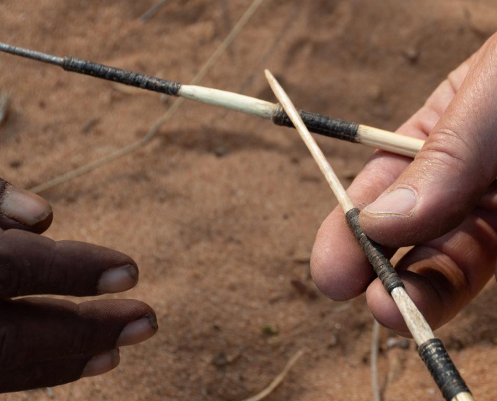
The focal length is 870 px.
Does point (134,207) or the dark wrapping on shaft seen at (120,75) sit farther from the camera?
Point (134,207)
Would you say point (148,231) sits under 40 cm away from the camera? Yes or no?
Yes
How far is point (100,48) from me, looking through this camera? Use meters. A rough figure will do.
About 0.31 m
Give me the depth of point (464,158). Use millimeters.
About 201 mm
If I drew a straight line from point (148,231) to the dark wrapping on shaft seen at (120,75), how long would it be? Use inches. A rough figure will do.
About 2 in
